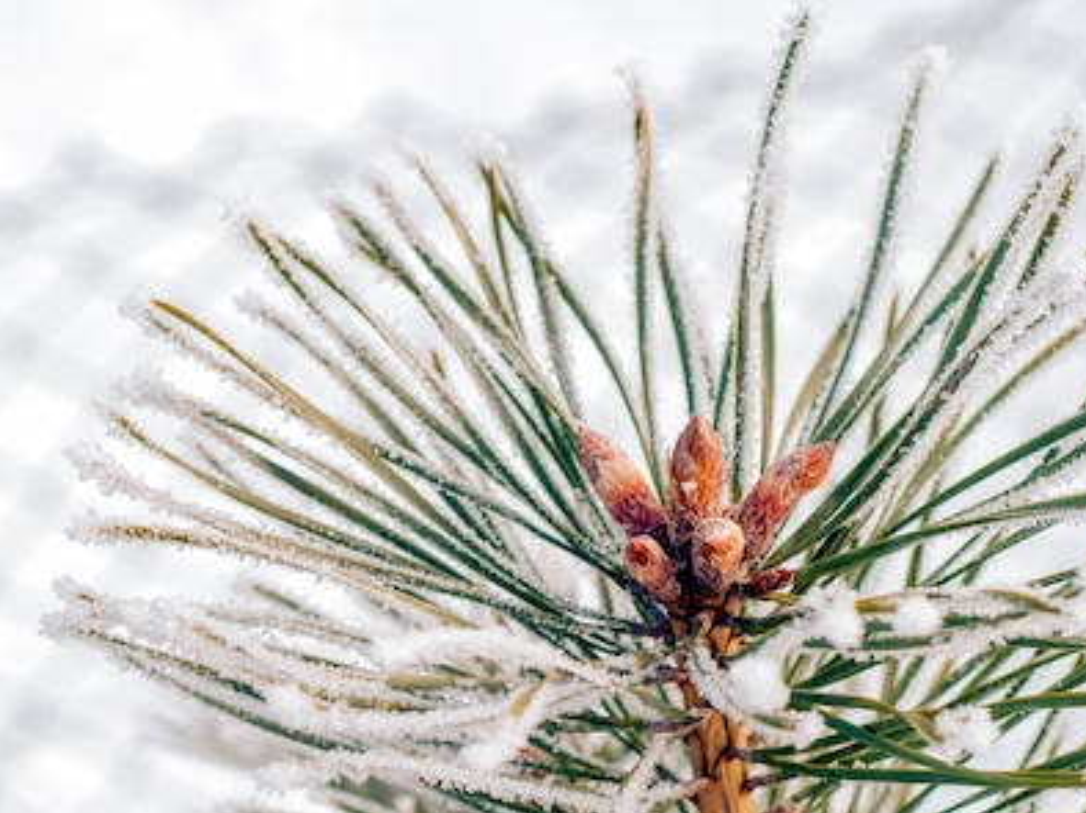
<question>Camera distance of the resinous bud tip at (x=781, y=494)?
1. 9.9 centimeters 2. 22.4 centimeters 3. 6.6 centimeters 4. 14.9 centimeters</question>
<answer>2</answer>
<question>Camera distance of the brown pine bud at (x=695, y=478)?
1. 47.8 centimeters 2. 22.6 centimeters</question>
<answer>2</answer>
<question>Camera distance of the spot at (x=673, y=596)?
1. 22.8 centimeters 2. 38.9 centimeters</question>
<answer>1</answer>
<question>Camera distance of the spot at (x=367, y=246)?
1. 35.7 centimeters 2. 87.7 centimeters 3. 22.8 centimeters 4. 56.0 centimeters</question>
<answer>3</answer>
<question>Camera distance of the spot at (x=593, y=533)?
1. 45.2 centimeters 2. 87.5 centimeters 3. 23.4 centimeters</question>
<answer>3</answer>
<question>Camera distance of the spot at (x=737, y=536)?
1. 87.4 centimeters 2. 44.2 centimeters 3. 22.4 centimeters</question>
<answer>3</answer>
